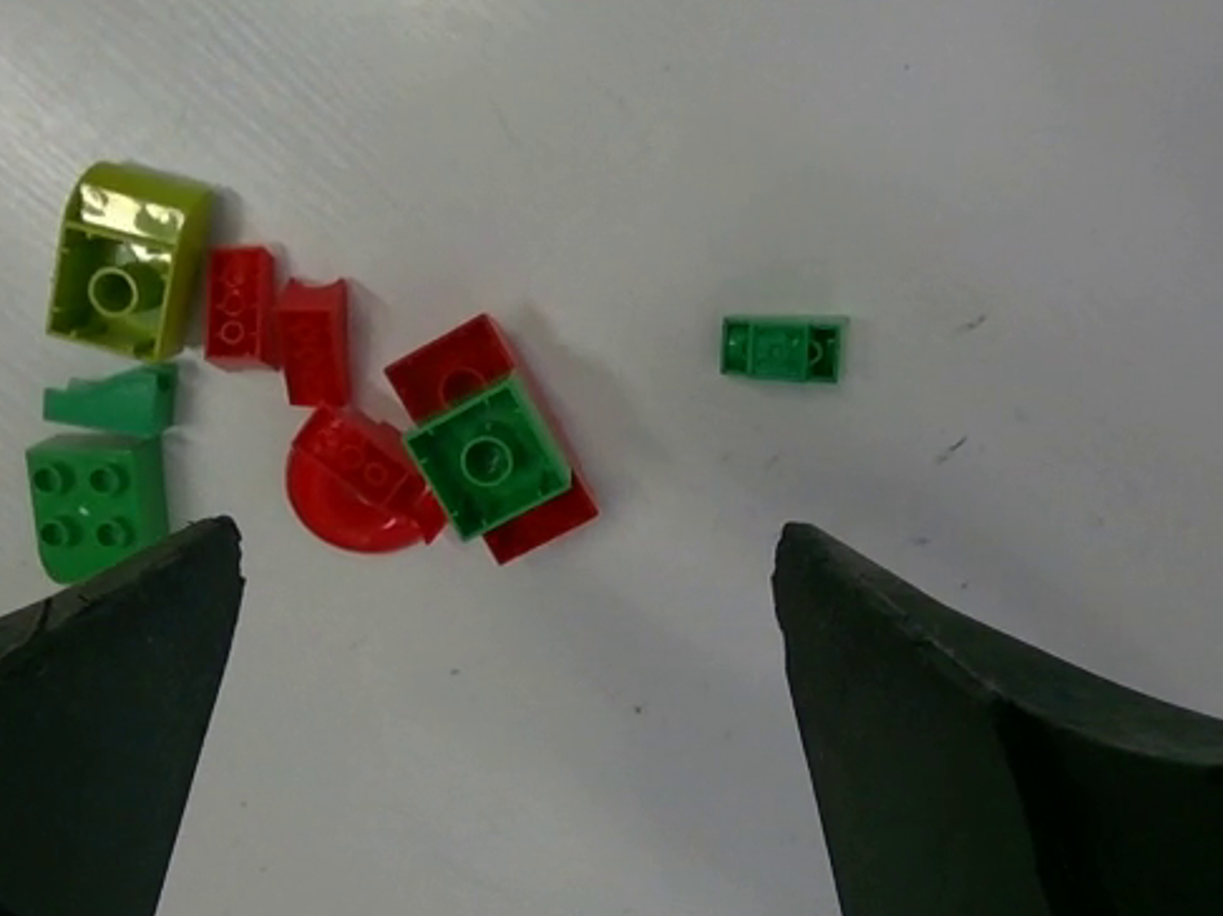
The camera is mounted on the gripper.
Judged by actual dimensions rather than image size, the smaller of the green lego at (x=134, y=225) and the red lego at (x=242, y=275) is the red lego.
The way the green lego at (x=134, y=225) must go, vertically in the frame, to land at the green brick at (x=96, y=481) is down.
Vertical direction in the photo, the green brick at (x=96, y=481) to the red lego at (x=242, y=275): up.
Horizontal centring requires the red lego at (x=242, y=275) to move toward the right.
